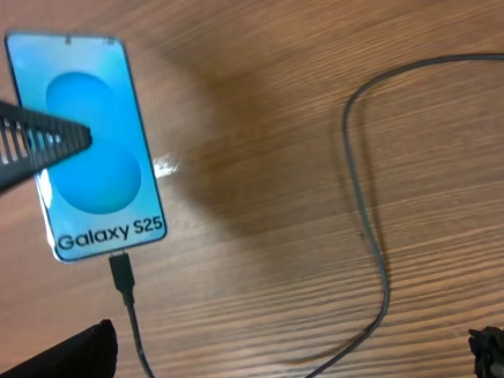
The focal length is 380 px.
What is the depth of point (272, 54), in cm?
31.4
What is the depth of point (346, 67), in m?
0.297
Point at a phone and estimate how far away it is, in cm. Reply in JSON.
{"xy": [98, 192], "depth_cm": 24.5}
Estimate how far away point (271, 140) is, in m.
0.317
